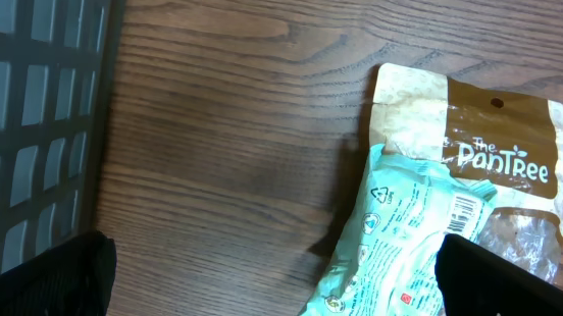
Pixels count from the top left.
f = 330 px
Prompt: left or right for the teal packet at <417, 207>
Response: Right

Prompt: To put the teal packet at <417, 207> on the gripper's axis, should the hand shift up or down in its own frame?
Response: Down

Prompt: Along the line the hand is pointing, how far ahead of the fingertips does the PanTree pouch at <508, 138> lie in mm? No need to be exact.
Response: 104 mm

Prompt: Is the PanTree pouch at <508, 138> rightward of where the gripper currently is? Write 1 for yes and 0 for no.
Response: 1

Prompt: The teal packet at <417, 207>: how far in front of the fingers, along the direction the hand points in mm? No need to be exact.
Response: 74 mm

